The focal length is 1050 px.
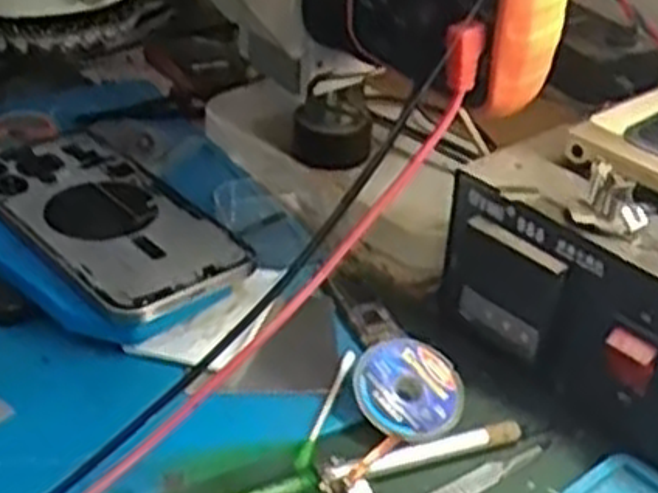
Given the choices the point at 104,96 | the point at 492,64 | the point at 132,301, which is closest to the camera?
the point at 492,64

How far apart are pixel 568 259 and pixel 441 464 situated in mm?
93

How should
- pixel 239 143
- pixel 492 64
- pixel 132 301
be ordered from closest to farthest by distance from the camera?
1. pixel 492 64
2. pixel 132 301
3. pixel 239 143

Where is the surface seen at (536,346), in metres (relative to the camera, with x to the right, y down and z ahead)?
(0.083, 0.040, 0.428)

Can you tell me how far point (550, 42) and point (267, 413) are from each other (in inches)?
7.06

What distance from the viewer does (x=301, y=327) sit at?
49.2 centimetres

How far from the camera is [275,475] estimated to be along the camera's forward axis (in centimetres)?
39.9

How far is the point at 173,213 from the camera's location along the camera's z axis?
0.489 meters

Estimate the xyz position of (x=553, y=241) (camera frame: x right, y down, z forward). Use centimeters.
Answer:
(8.7, -0.2, 41.3)

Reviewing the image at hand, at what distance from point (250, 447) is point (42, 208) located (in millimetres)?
175

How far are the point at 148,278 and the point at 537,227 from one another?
0.163 m

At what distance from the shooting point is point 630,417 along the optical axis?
1.343 feet

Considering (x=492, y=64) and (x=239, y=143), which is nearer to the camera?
(x=492, y=64)

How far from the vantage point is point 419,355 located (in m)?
0.440

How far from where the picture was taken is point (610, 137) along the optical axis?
425mm

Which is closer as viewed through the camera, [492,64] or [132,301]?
[492,64]

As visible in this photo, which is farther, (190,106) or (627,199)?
(190,106)

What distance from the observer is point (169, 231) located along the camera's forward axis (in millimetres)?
479

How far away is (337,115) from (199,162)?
0.343 feet

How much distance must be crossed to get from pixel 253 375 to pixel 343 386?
0.049 m

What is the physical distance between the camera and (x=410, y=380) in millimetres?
436

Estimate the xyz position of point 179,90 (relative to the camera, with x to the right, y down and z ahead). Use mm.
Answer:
(-94, -98, 657)

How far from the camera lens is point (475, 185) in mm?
434
